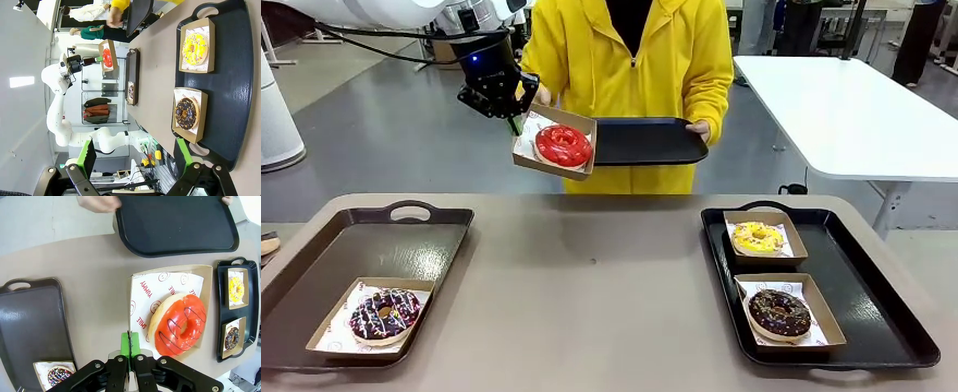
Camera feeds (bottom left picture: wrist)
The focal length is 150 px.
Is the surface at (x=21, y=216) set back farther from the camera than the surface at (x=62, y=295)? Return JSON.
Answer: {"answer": true}
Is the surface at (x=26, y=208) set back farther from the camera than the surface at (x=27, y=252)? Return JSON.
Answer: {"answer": true}
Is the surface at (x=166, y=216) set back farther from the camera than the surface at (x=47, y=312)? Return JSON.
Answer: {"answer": false}
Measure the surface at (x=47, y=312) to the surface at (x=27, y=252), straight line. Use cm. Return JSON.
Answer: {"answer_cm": 18.8}
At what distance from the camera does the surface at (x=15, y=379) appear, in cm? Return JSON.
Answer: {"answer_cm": 34.9}
